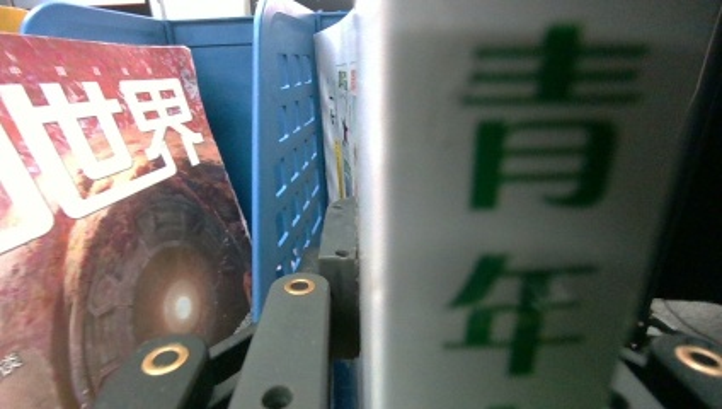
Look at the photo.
Would the point at [275, 115] be farther from the viewpoint than the point at [317, 346]?

Yes

Please give distance of the red magazine at [103, 222] from the point at [693, 317]. In metres, please.

1.642 m

